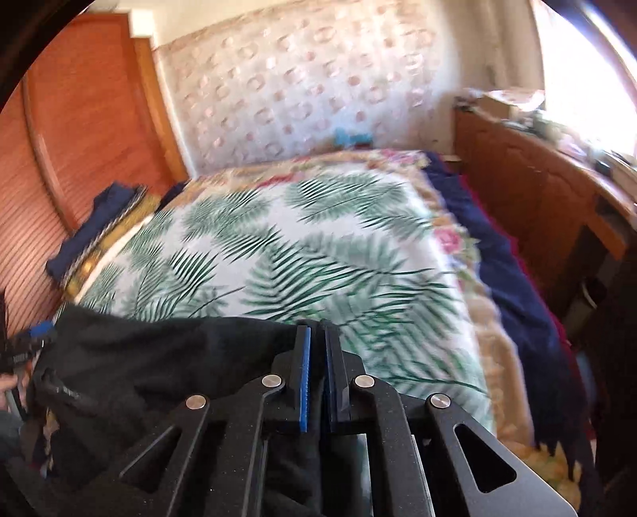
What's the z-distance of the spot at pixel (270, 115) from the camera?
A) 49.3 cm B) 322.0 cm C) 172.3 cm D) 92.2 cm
C
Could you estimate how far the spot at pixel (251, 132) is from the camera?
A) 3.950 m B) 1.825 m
B
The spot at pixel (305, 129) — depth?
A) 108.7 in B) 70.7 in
B
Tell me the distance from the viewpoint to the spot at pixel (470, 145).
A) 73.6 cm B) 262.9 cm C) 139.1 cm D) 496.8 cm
C
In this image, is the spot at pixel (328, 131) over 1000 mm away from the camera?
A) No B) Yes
B
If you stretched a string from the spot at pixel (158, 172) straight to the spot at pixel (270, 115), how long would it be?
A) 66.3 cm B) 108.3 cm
B
